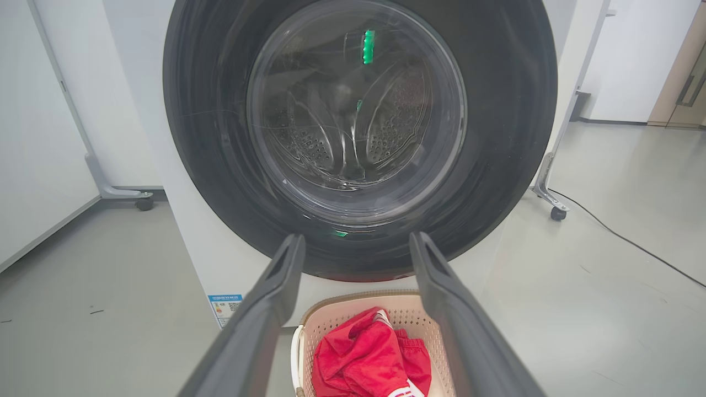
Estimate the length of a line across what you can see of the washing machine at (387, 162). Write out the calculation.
Real size ≈ 51.3 cm
Edge pixels: (155, 162), (539, 162)
Size in pixels = 539 − 155 = 384 px
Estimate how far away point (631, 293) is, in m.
0.700
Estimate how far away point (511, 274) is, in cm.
76.1
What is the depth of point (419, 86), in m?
0.377
